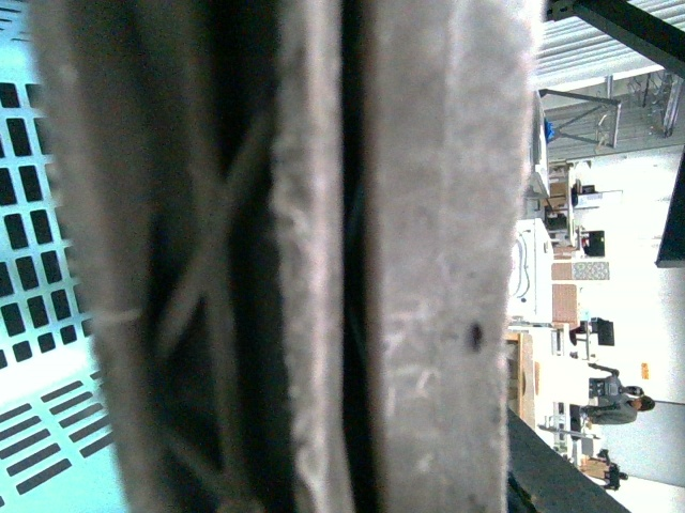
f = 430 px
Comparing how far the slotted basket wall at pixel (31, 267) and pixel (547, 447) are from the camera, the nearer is pixel (547, 447).
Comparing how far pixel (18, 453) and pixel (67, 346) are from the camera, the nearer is pixel (18, 453).
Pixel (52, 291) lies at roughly 10.8 inches from the camera.
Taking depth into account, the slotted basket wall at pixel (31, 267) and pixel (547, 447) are 11.7 inches apart.
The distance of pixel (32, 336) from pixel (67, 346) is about 0.9 inches.
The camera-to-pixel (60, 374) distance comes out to 11.0 inches.
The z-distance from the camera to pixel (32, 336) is 10.5 inches.
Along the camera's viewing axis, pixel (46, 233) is 10.5 inches out.
